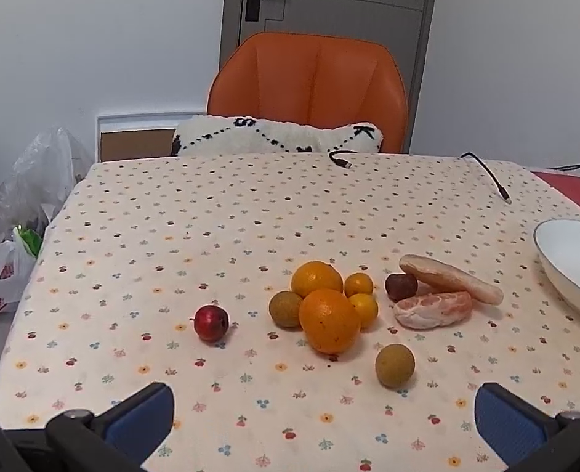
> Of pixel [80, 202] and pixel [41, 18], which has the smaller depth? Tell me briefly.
pixel [80, 202]
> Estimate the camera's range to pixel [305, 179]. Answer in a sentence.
It's 58.7 cm away.
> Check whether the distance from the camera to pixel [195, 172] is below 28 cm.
No
